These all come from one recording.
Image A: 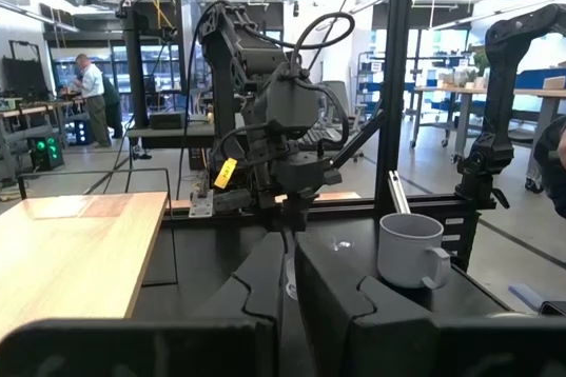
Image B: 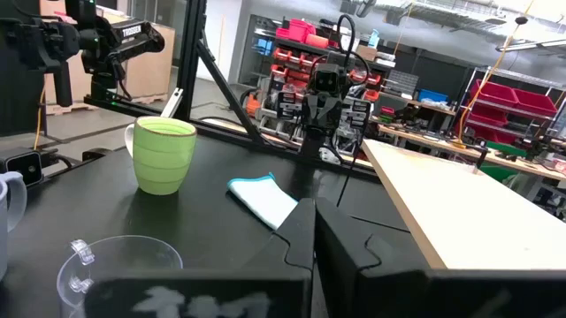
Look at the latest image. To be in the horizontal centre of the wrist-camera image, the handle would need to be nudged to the right.
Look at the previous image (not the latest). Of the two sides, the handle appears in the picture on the right.
